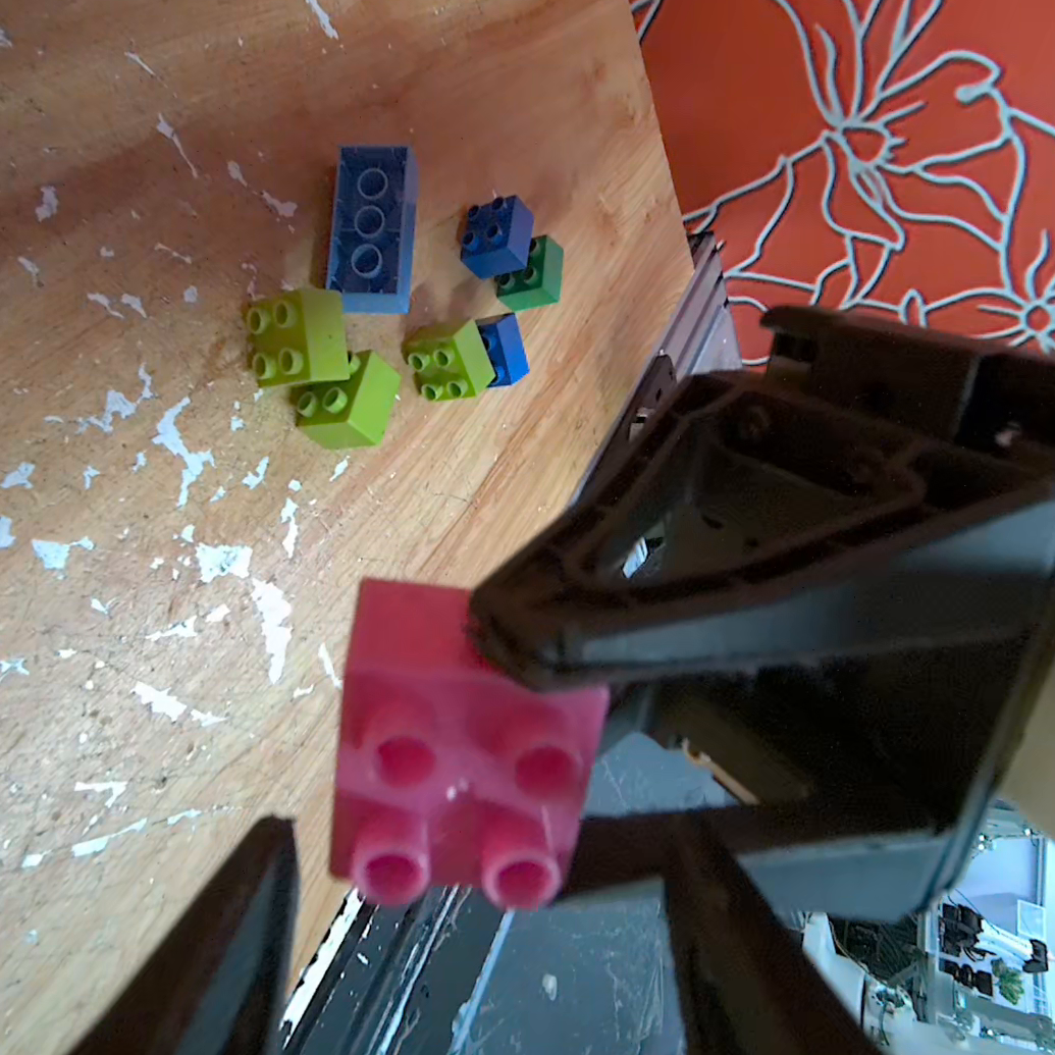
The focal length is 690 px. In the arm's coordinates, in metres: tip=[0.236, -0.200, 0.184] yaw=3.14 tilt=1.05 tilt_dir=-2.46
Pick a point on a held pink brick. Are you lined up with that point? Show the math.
Held pink brick: pixel (460, 715)
Spot straight below the gripper: (476, 848)
Offset right in the image ≈ -0.008 m
Offset up in the image ≈ 0.018 m
Image right, in the arm's axes = (cos(yaw), sin(yaw)) = (cos(3.14), sin(3.14)) = (-1.000, 0.002)
Image up, in the arm's axes = (-sin(yaw), cos(yaw)) = (-0.002, -1.000)
Move = offset right · image right + offset up · image up = -0.008 · (-1.000, 0.002) + 0.018 · (-0.002, -1.000) = (0.008, -0.018) m
New position = tip + move = (0.236, -0.200) + (0.008, -0.018) = (0.244, -0.218) m
Length of the move = √(0.008² + (-0.018)²) = 0.01970 m
Lined up (within 0.02 m)? 0.01970 < 0.02, so yes
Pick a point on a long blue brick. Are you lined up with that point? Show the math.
Long blue brick: pixel (371, 229)
Spot straight below the gripper: (476, 848)
Offset right in the image ≈ 0.122 m (measured parallel to the ground, though from here the point appears left of the landing spot)
Offset up in the image ≈ 0.166 m
Image right, in the arm's axes = (cos(yaw), sin(yaw)) = (cos(3.14), sin(3.14)) = (-1.000, 0.002)
Image up, in the arm's axes = (-sin(yaw), cos(yaw)) = (-0.002, -1.000)
Move = offset right · image right + offset up · image up = 0.122 · (-1.000, 0.002) + 0.166 · (-0.002, -1.000) = (-0.122, -0.166) m
New position = tip + move = (0.236, -0.200) + (-0.122, -0.166) = (0.114, -0.366) m
Length of the move = √((-0.122)² + (-0.166)²) = 0.206 m
Lined up (within 0.02 m)? 0.206 ≥ 0.02, so no
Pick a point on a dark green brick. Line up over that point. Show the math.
Dark green brick: pixel (533, 272)
Spot straight below the gripper: (476, 848)
Offset right in the image ≈ 0.239 m
Offset up in the image ≈ 0.181 m
Image right, in the arm's axes = (cos(yaw), sin(yaw)) = (cos(3.14), sin(3.14)) = (-1.000, 0.002)
Image up, in the arm's axes = (-sin(yaw), cos(yaw)) = (-0.002, -1.000)
Move = offset right · image right + offset up · image up = 0.239 · (-1.000, 0.002) + 0.181 · (-0.002, -1.000) = (-0.239, -0.181) m
New position = tip + move = (0.236, -0.200) + (-0.239, -0.181) = (-0.003, -0.381) m
Length of the move = √((-0.239)² + (-0.181)²) = 0.300 m
Lined up to begin with (within 0.02 m)? 0.300 ≥ 0.02, so no
